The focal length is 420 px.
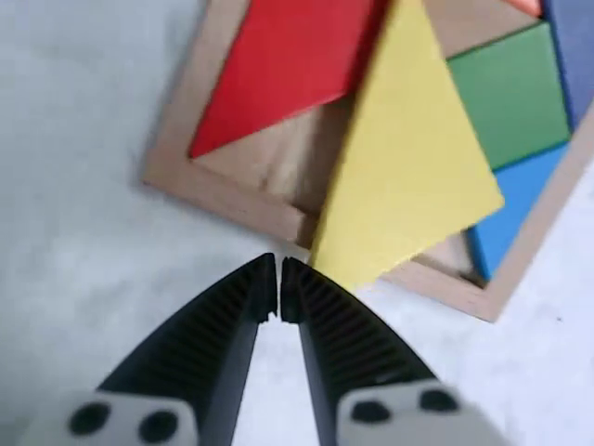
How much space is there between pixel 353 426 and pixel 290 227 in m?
0.09

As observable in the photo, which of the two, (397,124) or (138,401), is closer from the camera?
(138,401)

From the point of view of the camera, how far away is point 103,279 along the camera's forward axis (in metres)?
0.15

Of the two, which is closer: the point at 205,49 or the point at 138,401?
the point at 138,401

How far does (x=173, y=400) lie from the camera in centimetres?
7.7

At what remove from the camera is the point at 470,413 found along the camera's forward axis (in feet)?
0.25

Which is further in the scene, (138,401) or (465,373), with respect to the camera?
(465,373)

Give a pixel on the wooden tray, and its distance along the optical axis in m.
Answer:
[213, 190], 0.152 m

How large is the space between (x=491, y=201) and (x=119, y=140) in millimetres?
135

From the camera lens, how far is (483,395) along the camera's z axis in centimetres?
17.4

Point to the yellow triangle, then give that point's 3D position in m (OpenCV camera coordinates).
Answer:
(408, 159), at (0.042, -0.020, 0.150)

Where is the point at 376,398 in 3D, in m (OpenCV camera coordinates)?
(0.015, 0.033, 0.078)

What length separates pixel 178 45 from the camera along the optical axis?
14.4 centimetres

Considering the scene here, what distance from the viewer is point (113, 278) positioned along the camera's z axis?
152mm

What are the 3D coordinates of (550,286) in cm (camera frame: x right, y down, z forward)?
(10.4, 2.8, 17.0)

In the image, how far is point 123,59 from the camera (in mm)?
142

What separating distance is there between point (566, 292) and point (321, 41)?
5.42 inches

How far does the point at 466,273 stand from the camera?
16.9 centimetres

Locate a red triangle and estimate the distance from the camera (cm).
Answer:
[279,64], 14.6 cm
